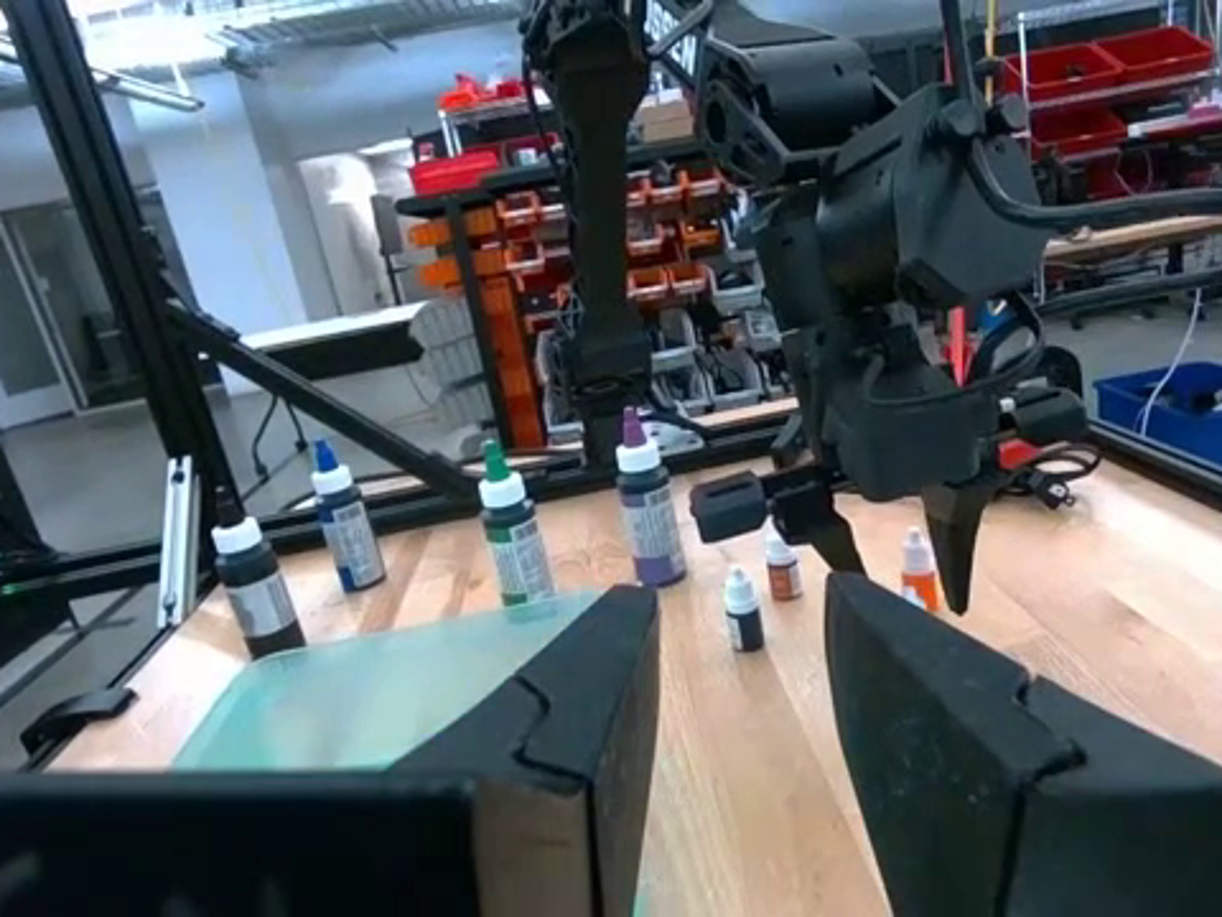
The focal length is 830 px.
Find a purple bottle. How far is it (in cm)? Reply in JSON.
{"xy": [645, 480], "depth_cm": 53.5}
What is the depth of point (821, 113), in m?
0.342
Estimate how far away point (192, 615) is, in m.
0.640
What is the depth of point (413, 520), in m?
0.755
